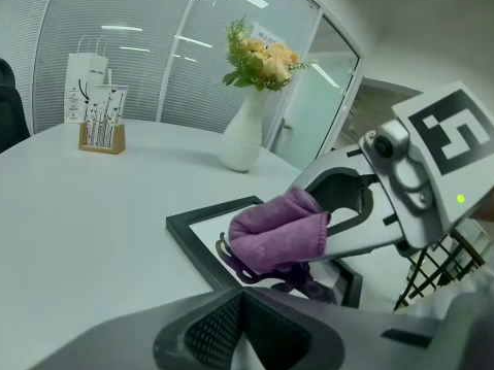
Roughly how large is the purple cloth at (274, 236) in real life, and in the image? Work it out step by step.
True size ≈ 8.3 cm
Opposite edges: (235, 254), (327, 213)
Apparent size = √((327 − 235)² + (254 − 213)²) = 101 px
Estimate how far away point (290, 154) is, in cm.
223.8
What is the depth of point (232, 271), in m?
0.132
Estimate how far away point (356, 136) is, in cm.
309.4
